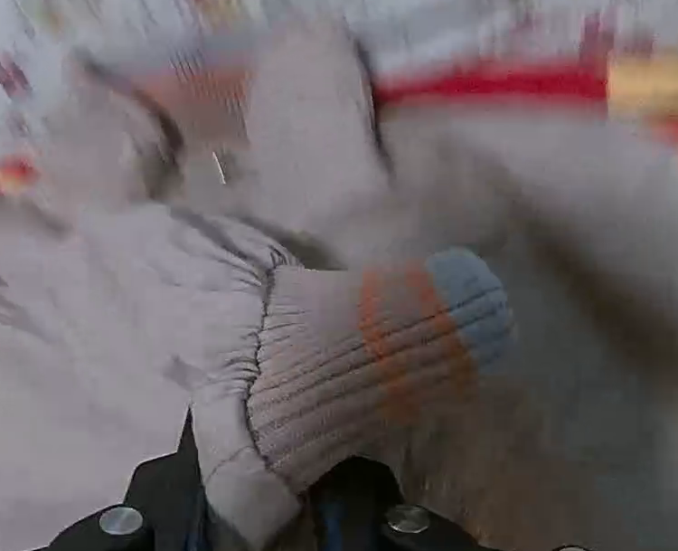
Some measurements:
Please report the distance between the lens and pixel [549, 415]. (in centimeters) ~14.5 centimeters
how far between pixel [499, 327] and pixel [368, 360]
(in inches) ~1.0 inches
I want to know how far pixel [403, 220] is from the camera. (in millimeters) ~193 millimeters
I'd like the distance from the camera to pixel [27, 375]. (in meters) ~0.176 meters
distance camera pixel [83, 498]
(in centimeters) ~14.6 centimeters
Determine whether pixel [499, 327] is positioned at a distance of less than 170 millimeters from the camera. yes
